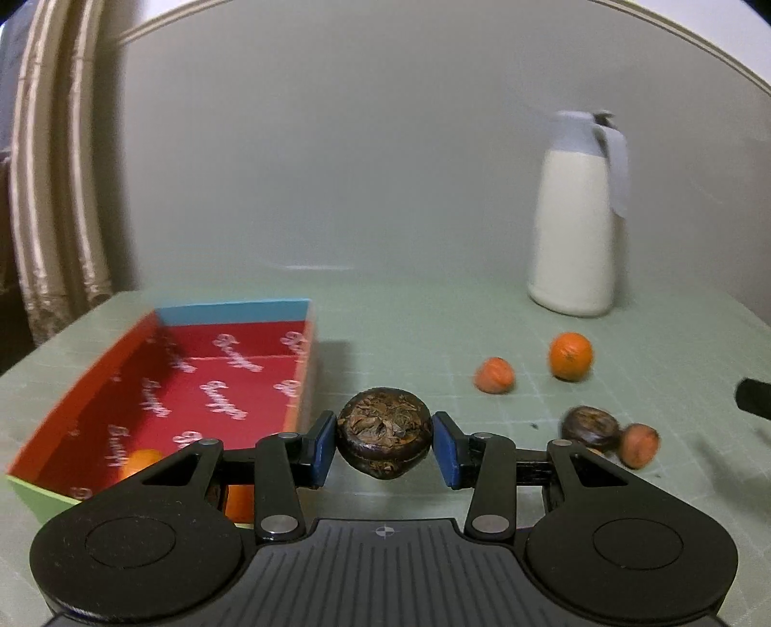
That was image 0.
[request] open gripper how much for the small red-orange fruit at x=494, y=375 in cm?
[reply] approximately 3.5 cm
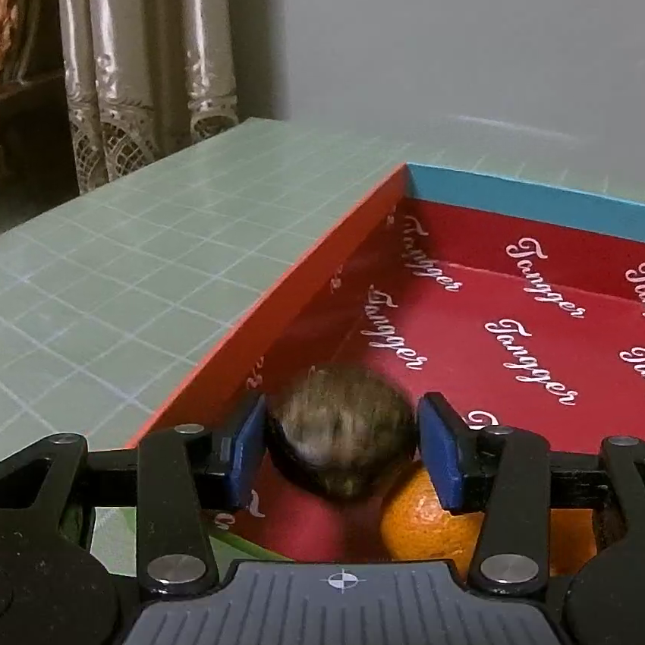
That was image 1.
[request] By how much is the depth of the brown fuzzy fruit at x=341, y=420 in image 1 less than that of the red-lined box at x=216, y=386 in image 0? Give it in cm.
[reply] 15.9 cm
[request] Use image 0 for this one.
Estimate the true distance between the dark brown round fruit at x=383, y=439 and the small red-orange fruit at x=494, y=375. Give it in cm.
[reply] approximately 17.8 cm
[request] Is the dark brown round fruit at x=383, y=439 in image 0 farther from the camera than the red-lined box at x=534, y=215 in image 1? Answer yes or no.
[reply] no
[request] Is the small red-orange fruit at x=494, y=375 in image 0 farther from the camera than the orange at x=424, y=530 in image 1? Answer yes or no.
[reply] yes
